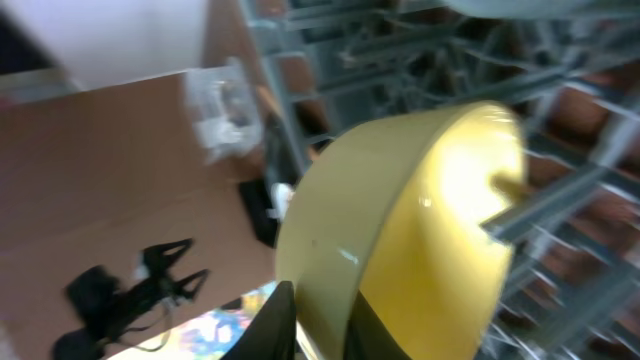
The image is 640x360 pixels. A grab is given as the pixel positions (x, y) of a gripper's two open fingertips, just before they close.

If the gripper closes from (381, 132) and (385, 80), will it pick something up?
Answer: No

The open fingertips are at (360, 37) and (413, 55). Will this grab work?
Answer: Yes

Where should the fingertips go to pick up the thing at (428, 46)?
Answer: [[365, 11], [404, 84]]

